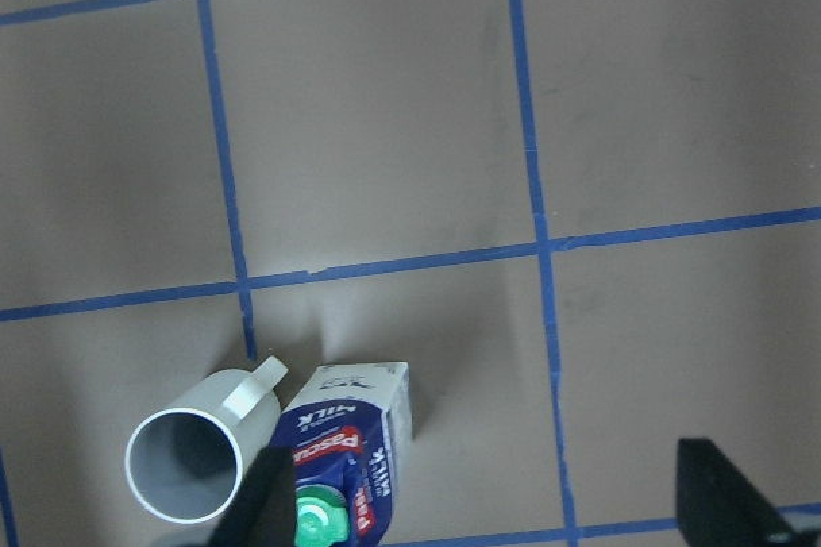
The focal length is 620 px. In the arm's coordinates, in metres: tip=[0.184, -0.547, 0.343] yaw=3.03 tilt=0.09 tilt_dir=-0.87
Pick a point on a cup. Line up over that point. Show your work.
Cup: at (191, 453)
Where the gripper would land: (479, 288)
Gap right in the image: about -0.226 m
Gap up in the image: about -0.123 m
Image right, in the arm's axes = (cos(yaw), sin(yaw)) = (cos(3.03), sin(3.03)) = (-0.994, 0.111)
Image up, in the arm's axes = (-sin(yaw), cos(yaw)) = (-0.111, -0.994)
Move = gap right * image right + gap up * image up = -0.226 * (-0.994, 0.111) + (-0.123) * (-0.111, -0.994) = (0.238, 0.097) m
New position = tip + move = (0.184, -0.547) + (0.238, 0.097) = (0.422, -0.450) m
Distance to move = sqrt(0.238^2 + 0.097^2) = 0.257 m
Already lined up (within 0.02 m)? 0.257 >= 0.02, so no
